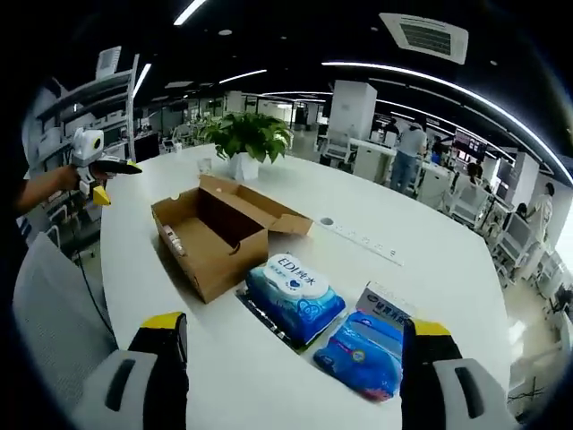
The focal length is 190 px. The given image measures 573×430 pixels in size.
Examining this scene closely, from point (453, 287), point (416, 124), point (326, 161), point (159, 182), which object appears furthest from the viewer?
point (326, 161)

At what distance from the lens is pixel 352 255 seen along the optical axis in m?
0.44

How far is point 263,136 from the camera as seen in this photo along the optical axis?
2.189 ft

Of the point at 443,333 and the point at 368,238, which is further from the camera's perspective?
the point at 368,238

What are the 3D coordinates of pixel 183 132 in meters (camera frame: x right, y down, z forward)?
(-3.453, -3.031, 4.473)

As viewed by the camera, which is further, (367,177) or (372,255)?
(367,177)

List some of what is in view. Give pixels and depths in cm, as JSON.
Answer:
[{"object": "power strip", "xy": [359, 241], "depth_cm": 49.1}, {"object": "small white carton", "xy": [387, 304], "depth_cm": 25.8}, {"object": "box", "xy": [210, 241], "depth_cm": 42.2}, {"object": "blue wipes pack", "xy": [295, 294], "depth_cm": 24.7}]

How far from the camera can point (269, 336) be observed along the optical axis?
0.26m

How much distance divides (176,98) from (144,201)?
6290 millimetres

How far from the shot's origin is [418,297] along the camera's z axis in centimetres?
33.5

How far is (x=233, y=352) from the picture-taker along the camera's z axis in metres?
0.22

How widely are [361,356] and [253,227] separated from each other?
0.29 m

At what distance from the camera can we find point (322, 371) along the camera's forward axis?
0.21 meters

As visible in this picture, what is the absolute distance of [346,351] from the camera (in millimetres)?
197

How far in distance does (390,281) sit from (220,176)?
799 mm

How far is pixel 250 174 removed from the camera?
2.579 ft

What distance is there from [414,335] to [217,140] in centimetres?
82.2

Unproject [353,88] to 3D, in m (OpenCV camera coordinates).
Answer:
(1.607, -4.044, 4.065)
